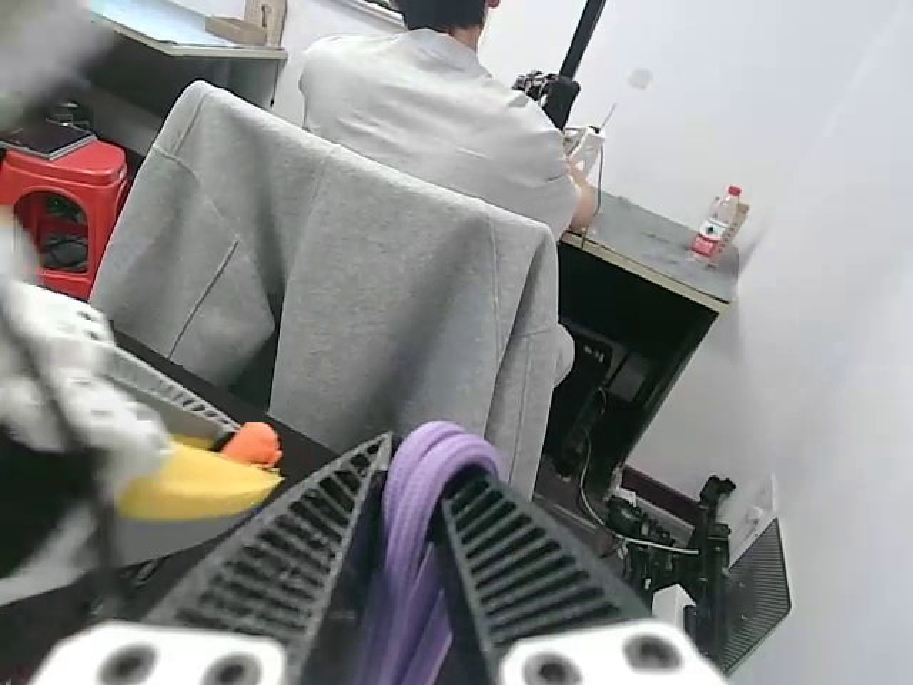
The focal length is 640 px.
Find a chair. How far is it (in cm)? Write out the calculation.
Location: (355, 284)
Edges: (124, 205), (553, 386)
Size in the image = √((553 - 124)² + (386 - 205)²) = 466 px
Actual size ≈ 57.9 cm
Distance from the camera = focal length · actual size / size in the image = 640 · 57.9 / 466 = 79.5 cm
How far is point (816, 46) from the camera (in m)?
1.74
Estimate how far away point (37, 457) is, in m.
0.19
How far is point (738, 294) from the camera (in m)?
1.89
